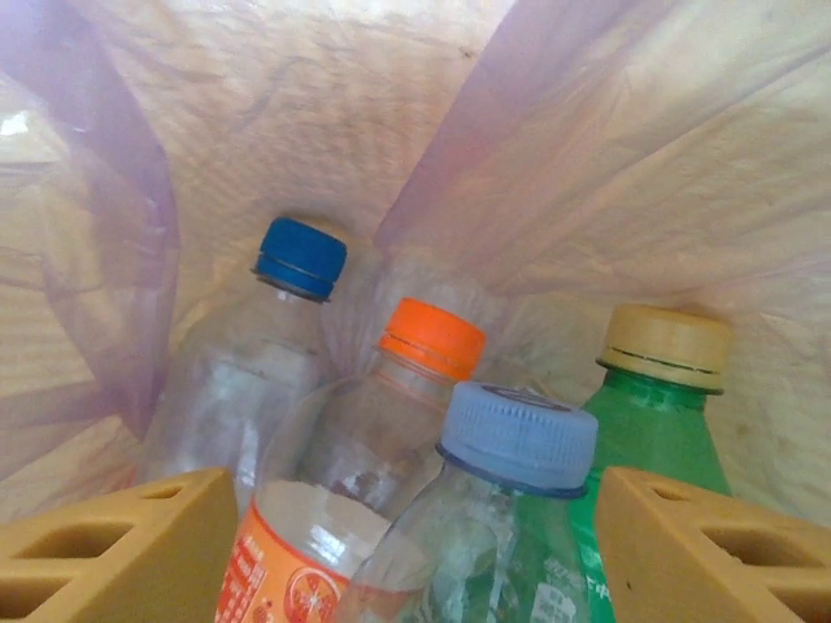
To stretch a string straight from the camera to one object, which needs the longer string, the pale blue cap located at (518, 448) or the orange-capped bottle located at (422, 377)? the orange-capped bottle
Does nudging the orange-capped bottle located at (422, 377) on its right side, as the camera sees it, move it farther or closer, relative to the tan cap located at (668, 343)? farther
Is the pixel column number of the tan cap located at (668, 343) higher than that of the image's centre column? yes
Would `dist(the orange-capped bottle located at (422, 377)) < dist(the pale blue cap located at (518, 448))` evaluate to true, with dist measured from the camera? no
